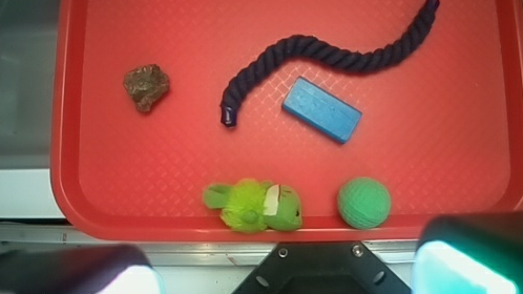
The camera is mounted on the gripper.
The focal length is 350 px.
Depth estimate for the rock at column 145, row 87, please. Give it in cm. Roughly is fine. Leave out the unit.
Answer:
27
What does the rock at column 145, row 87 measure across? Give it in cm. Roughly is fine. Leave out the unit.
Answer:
3
